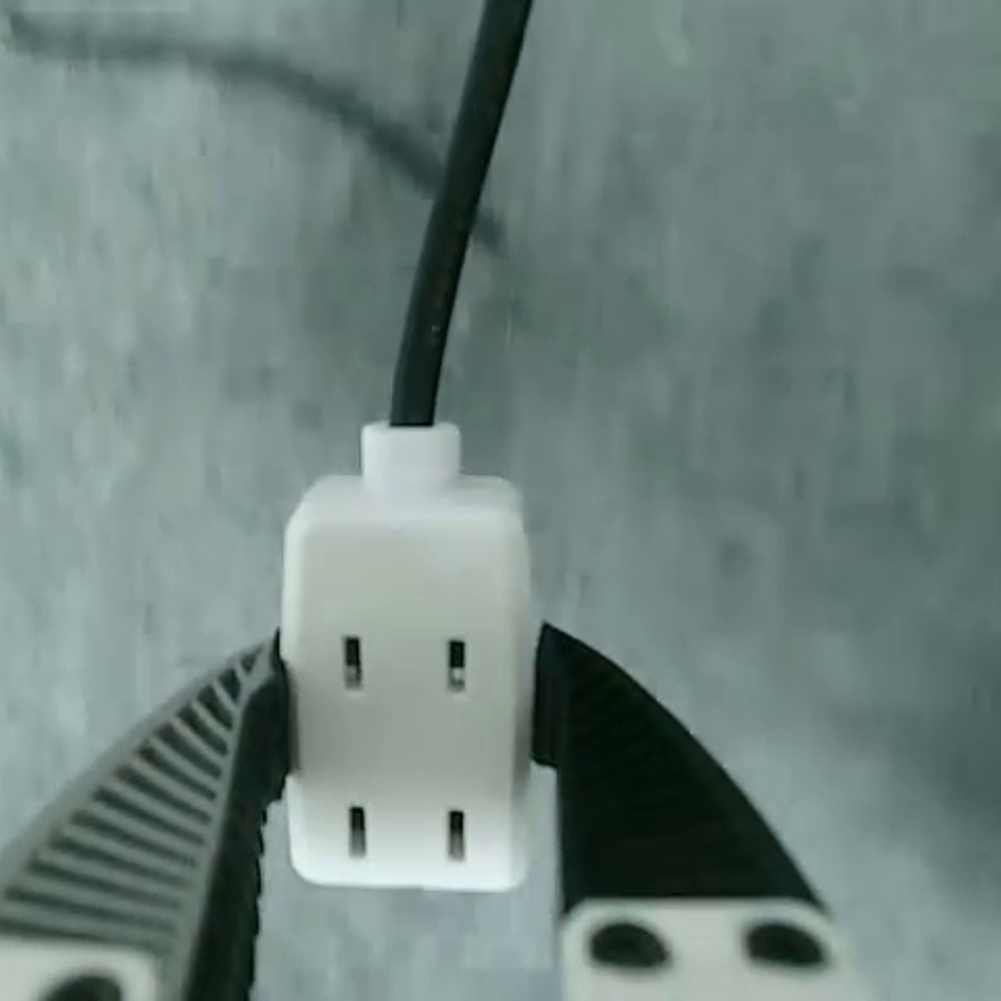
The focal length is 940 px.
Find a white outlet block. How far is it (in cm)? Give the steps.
Pixel: (407, 605)
Edge pixels: (398, 886), (418, 428)
Span in pixels = sqrt((418 - 398)^2 + (886 - 428)^2) = 458 px
True span ≈ 5.8 cm
Depth = focal length * true span / span in pixels = 940 * 5.8 / 458 = 11.9 cm
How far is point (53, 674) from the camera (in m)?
0.250
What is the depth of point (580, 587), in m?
0.192
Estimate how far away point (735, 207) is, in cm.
16.5
